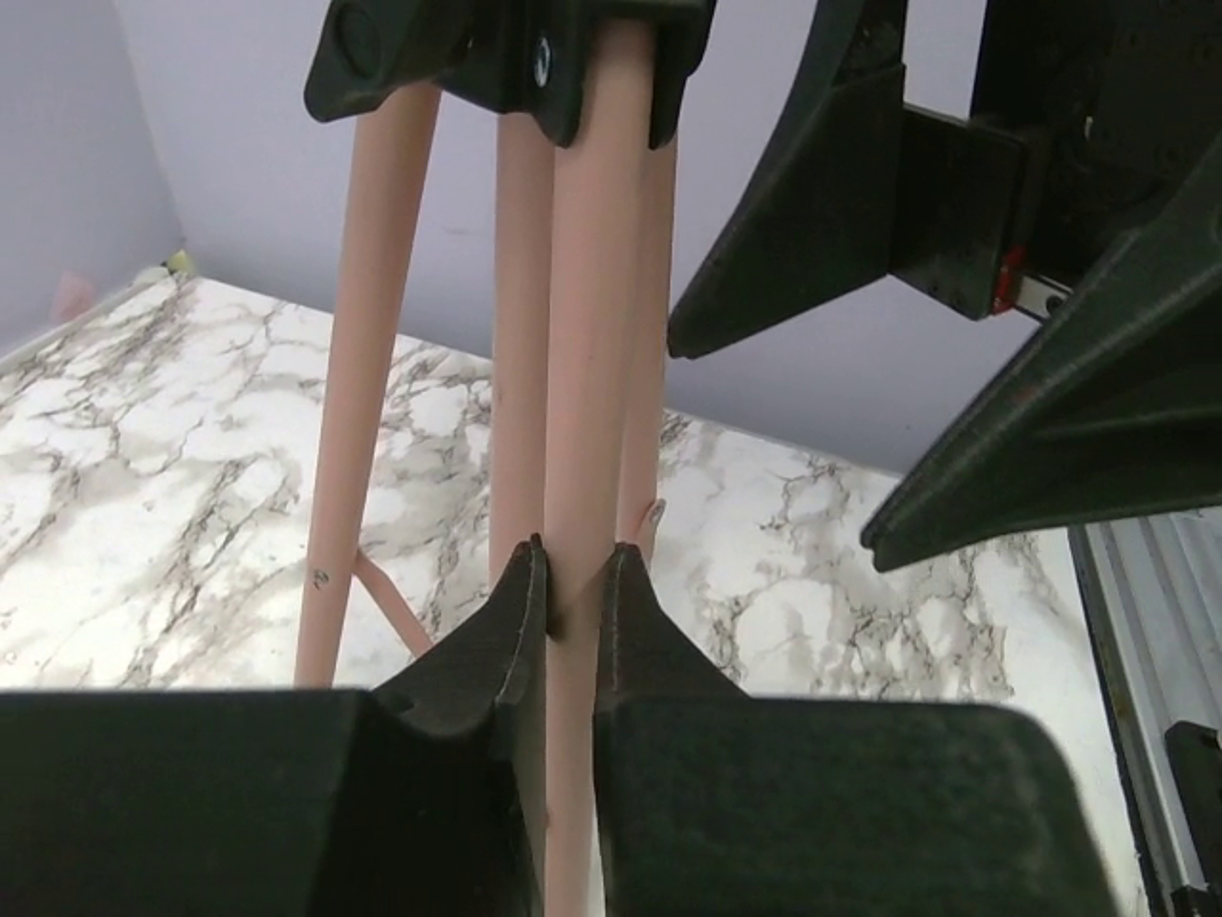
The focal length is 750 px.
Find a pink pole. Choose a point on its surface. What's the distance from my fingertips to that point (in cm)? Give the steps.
Where the fingertips would meet: pixel (583, 563), depth ≈ 14.9 cm
Pink pole: pixel (596, 247), depth ≈ 10.8 cm
Ahead = object depth - fingertip depth = 10.8 - 14.9 = -4.1 cm
Right of the fingertips ≈ 0.4 cm
Down from the fingertips ≈ -5.1 cm
Distance = √(ahead² + right² + down²) = √((-4.1)² + 0.4² + (-5.1)²) = 6.6 cm
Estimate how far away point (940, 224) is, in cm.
20.6
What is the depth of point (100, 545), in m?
0.397
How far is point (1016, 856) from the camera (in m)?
0.029
